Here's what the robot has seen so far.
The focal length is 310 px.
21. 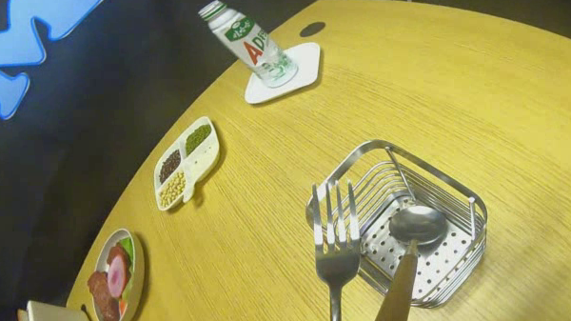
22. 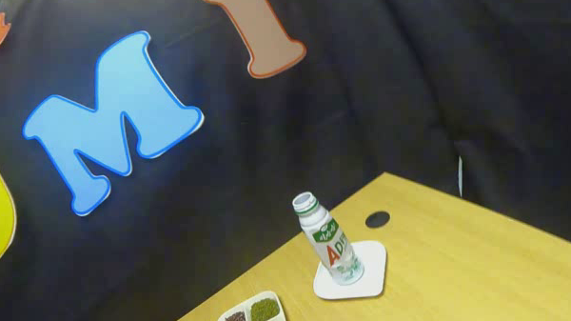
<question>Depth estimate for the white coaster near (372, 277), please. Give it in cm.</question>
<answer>About 47.1 centimetres.</answer>
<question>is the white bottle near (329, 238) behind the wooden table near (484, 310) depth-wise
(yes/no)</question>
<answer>Yes.</answer>
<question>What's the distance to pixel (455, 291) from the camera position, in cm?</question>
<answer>About 36.5 centimetres.</answer>
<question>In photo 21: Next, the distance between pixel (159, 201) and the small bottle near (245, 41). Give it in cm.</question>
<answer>About 30.6 centimetres.</answer>
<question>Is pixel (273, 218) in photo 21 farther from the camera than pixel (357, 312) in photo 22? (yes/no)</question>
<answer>No.</answer>
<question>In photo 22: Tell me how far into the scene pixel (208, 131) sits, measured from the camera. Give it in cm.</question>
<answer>About 62.9 centimetres.</answer>
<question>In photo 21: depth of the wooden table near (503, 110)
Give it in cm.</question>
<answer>About 24.9 centimetres.</answer>
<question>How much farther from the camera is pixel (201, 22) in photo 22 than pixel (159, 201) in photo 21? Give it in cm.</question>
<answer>13.9 centimetres.</answer>
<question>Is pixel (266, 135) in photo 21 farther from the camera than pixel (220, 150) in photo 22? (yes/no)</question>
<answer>No.</answer>
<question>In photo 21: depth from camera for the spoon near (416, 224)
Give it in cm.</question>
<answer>About 21.2 centimetres.</answer>
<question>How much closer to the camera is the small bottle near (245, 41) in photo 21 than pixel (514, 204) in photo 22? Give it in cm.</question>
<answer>13.0 centimetres.</answer>
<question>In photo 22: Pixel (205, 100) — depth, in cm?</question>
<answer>About 62.4 centimetres.</answer>
